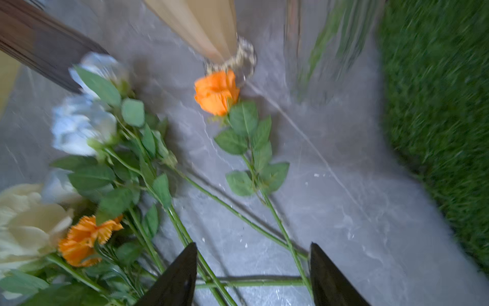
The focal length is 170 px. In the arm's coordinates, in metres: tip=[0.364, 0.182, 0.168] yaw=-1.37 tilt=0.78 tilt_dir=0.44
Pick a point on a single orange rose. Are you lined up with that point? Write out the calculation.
Single orange rose: at (215, 91)
Spot straight below the gripper: (275, 226)
Offset right in the image ≈ -0.073 m
Offset up in the image ≈ 0.169 m
Image right, in the arm's axes = (cos(yaw), sin(yaw)) = (cos(-1.37), sin(-1.37)) = (0.199, -0.980)
Image up, in the arm's axes = (-sin(yaw), cos(yaw)) = (0.980, 0.199)
Move = offset right × image right + offset up × image up = -0.073 × (0.199, -0.980) + 0.169 × (0.980, 0.199) = (0.151, 0.105) m
New position = tip + move = (0.364, 0.182) + (0.151, 0.105) = (0.515, 0.287) m
Distance to move = √(0.151² + 0.105²) = 0.184 m
Lined up (within 0.02 m)? 0.184 ≥ 0.02, so no
